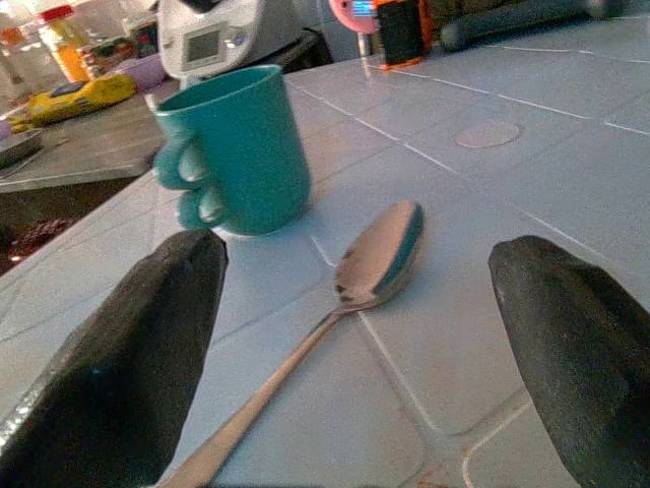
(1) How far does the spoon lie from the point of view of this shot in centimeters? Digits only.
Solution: 19.2
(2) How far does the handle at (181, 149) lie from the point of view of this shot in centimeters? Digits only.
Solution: 21.4
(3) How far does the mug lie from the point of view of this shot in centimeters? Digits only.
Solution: 22.6
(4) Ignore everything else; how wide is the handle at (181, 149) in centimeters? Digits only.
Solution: 2.5
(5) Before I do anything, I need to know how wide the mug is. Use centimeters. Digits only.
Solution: 8.5
